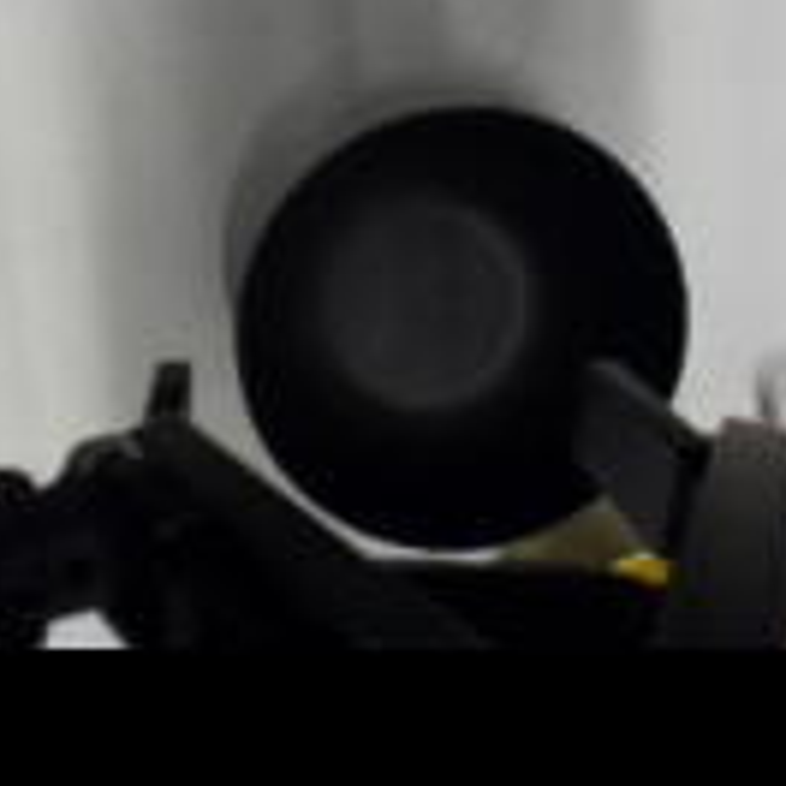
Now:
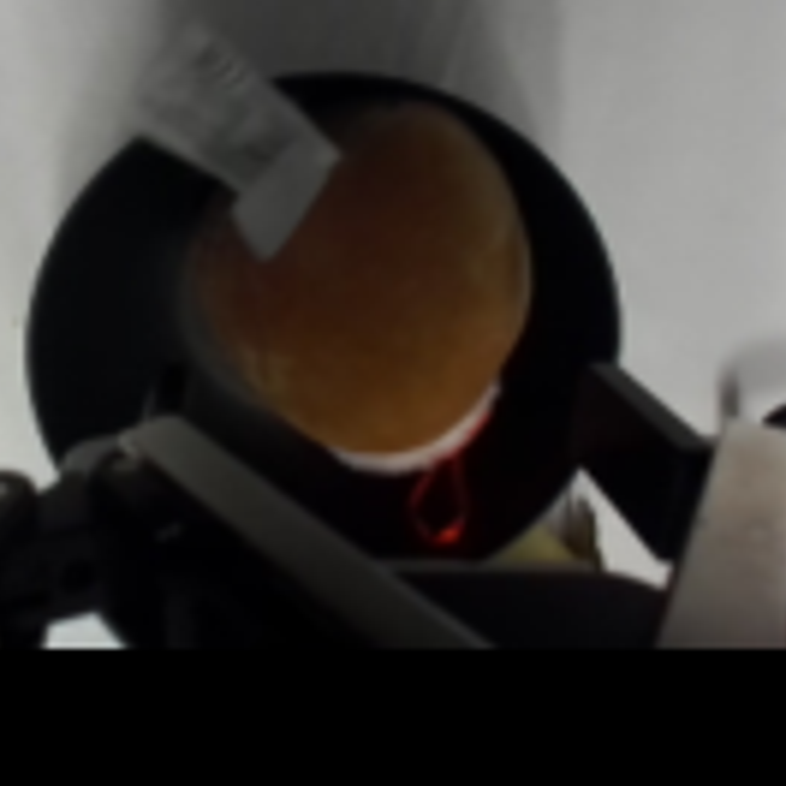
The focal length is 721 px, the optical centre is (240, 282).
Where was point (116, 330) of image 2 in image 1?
[279, 320]
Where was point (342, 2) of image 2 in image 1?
[450, 80]
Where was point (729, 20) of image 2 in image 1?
[730, 98]
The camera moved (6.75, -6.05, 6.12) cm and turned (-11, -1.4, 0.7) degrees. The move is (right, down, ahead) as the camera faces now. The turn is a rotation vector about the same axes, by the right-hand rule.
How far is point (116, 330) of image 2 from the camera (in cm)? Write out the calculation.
Same point in image 1: (279, 320)
Lens distortion: small
Corrected for the turn = (279, 320) rotated by (11, 1.4, -0.7) degrees = (297, 180)
Disparity in x = 297 - 116 = 181 px
Pixels from centre = 297 - 240 = 57 px
Depth = (focal length * move right - pixels from centre * move ahead) / disparity = (721 * 6.75 - 57 * 6.12) / 181 = (4866.75 - 348.84) / 181 = 4517.91 / 181 = 25.0 cm
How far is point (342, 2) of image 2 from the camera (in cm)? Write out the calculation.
Same point in image 1: (450, 80)
Lens distortion: small
Corrected for the turn = (450, 80) rotated by (11, 1.4, -0.7) degrees = (483, -85)
Disparity in x = 483 - 342 = 141 px
Pixels from centre = 483 - 240 = 243 px
Depth = (focal length * move right - pixels from centre * move ahead) / disparity = (721 * 6.75 - 243 * 6.12) / 141 = (4866.75 - 1487.16) / 141 = 3379.59 / 141 = 24.0 cm
